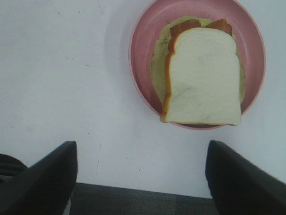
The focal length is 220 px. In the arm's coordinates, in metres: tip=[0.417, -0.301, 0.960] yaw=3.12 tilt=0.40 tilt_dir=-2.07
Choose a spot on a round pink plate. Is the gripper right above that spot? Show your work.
Round pink plate: pixel (143, 50)
Where the gripper would land: (111, 119)
Offset right in the picture ~ 0.047 m
Offset up in the picture ~ 0.104 m
Picture right, in the arm's axes = (cos(yaw), sin(yaw)) = (cos(3.12), sin(3.12)) = (-1.000, 0.022)
Picture up, in the arm's axes = (-sin(yaw), cos(yaw)) = (-0.022, -1.000)
Move = offset right * picture right + offset up * picture up = 0.047 * (-1.000, 0.022) + 0.104 * (-0.022, -1.000) = (-0.049, -0.103) m
Target = tip + move = (0.417, -0.301) + (-0.049, -0.103) = (0.368, -0.404) m
Length of the move = sqrt((-0.049)**2 + (-0.103)**2) = 0.114 m
Lined up (within 0.02 m)? 0.114 >= 0.02, so no
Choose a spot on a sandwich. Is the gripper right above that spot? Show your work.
Sandwich: pixel (203, 76)
Where the gripper would land: (111, 119)
Offset right in the picture ~ 0.120 m
Offset up in the picture ~ 0.061 m
Picture right, in the arm's axes = (cos(yaw), sin(yaw)) = (cos(3.12), sin(3.12)) = (-1.000, 0.022)
Picture up, in the arm's axes = (-sin(yaw), cos(yaw)) = (-0.022, -1.000)
Move = offset right * picture right + offset up * picture up = 0.120 * (-1.000, 0.022) + 0.061 * (-0.022, -1.000) = (-0.121, -0.058) m
Target = tip + move = (0.417, -0.301) + (-0.121, -0.058) = (0.296, -0.359) m
Length of the move = sqrt((-0.121)**2 + (-0.058)**2) = 0.134 m
Lined up (within 0.02 m)? 0.134 >= 0.02, so no
